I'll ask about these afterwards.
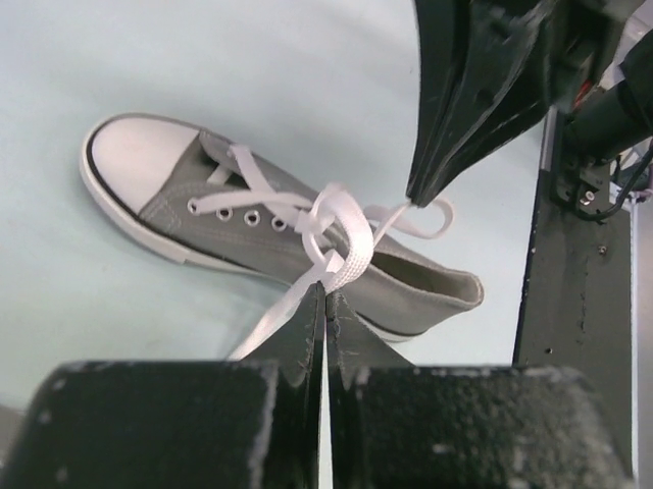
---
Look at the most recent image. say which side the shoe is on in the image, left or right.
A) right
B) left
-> B)
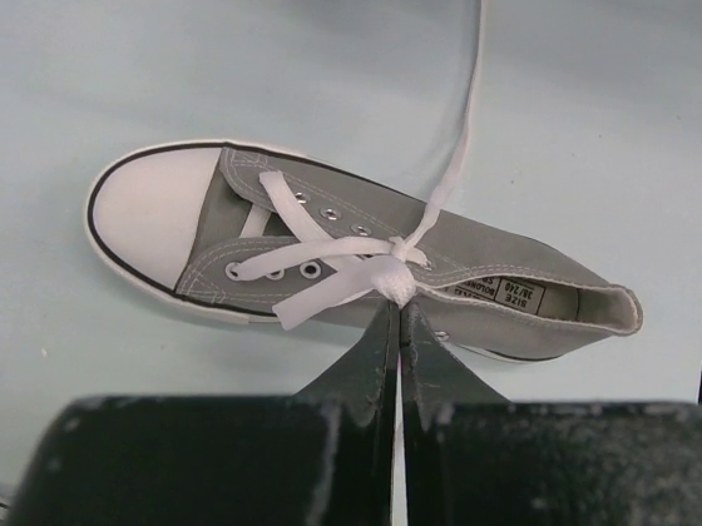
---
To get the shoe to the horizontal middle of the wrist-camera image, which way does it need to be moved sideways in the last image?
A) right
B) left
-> B)
